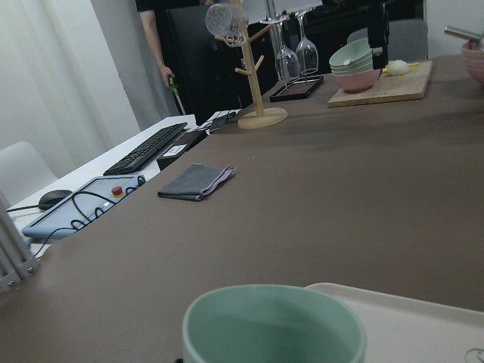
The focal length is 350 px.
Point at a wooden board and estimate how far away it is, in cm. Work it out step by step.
Position in the image: (405, 87)
Endpoints: (339, 106), (428, 78)
Size in pixels = sqrt((428 - 339)**2 + (106 - 78)**2) = 93 px
Actual size ~ 24.4 cm
Depth = focal length * actual size / size in pixels = 350 * 24.4 / 93 = 91.8 cm
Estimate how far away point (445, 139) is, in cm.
64.3
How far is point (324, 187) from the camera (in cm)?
59.6
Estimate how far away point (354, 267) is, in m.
0.412
